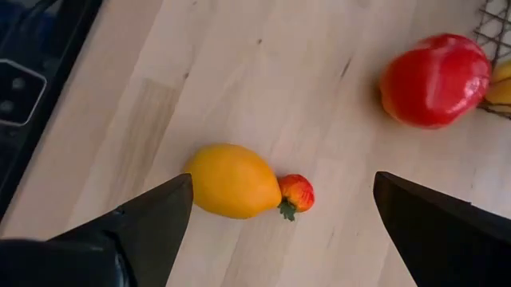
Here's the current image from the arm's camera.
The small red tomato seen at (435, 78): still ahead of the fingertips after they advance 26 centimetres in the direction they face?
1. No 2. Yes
1
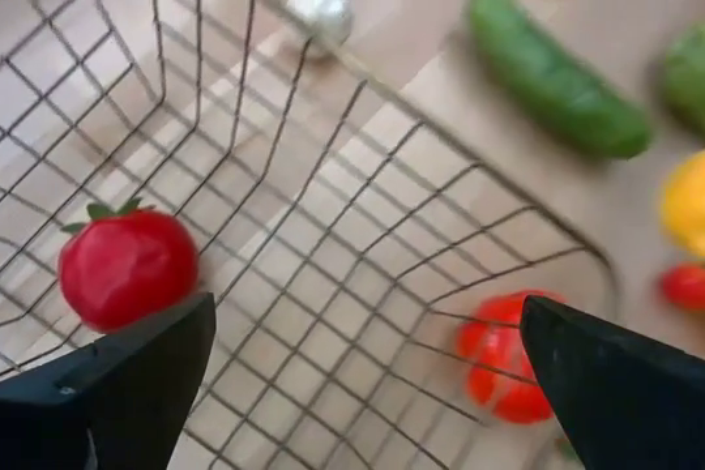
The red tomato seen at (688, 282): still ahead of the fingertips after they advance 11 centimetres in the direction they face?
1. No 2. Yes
2
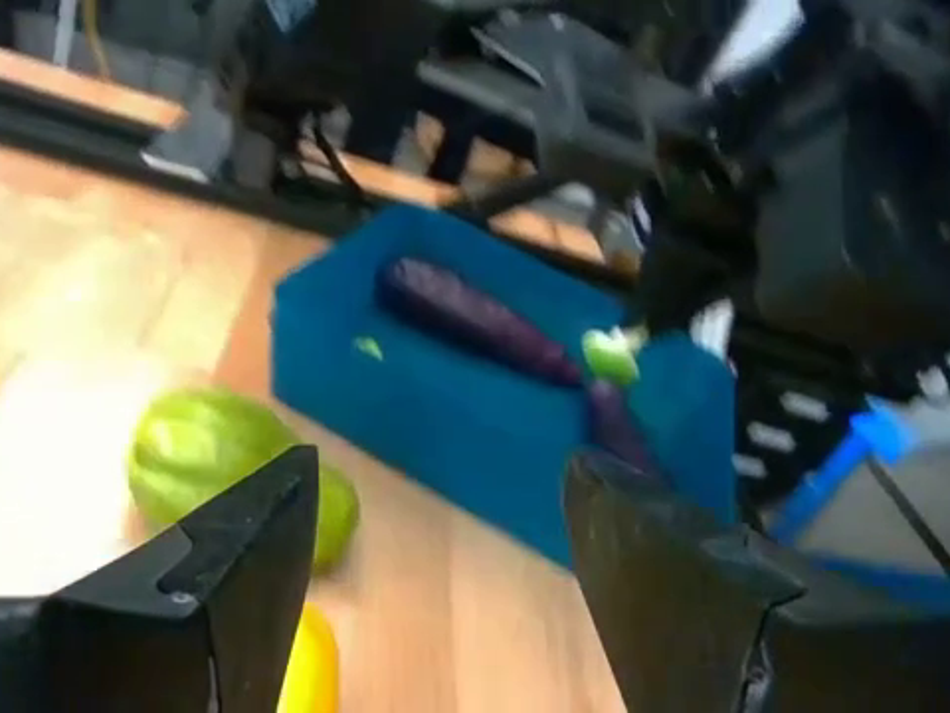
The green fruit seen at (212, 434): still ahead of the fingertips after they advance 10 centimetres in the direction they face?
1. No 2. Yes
2
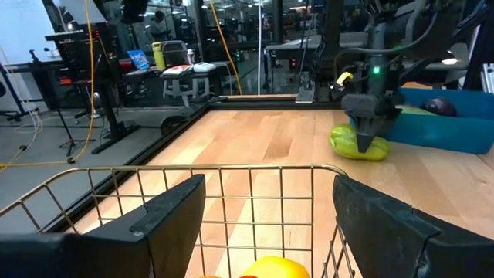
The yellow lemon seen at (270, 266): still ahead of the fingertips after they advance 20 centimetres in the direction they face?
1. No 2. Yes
1
